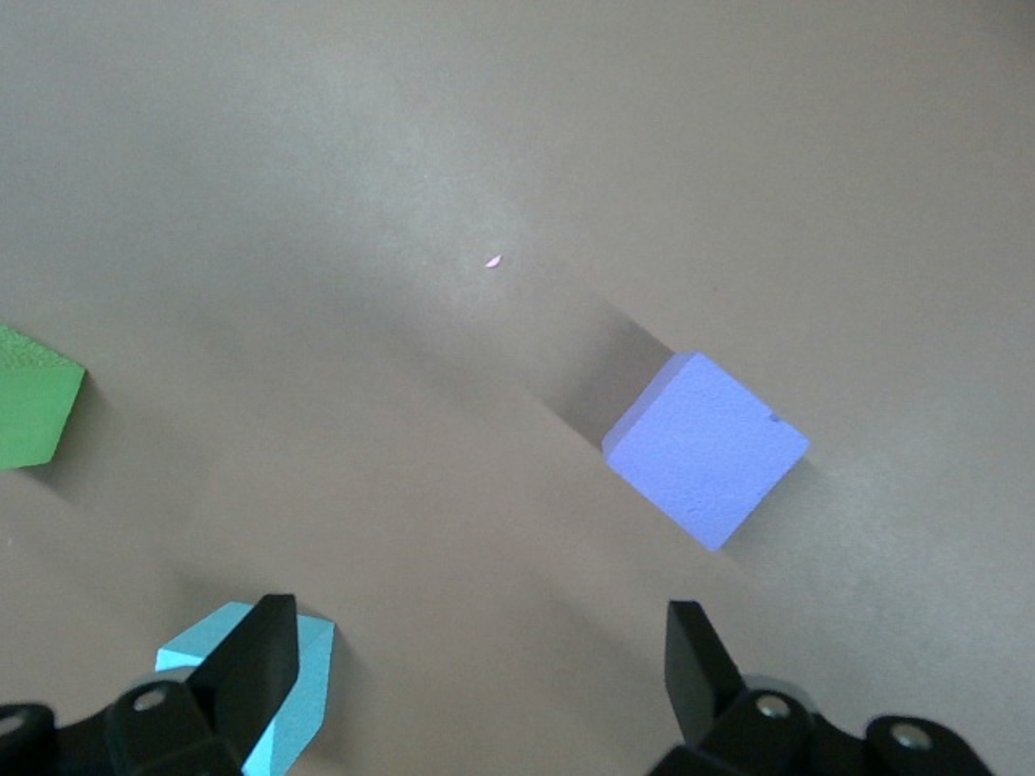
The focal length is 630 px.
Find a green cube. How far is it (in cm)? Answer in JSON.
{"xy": [41, 380], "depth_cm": 32.9}
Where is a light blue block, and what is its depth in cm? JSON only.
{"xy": [699, 443], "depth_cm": 25.4}
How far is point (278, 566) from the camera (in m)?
0.344
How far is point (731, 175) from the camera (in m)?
0.307
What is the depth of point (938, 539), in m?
0.302
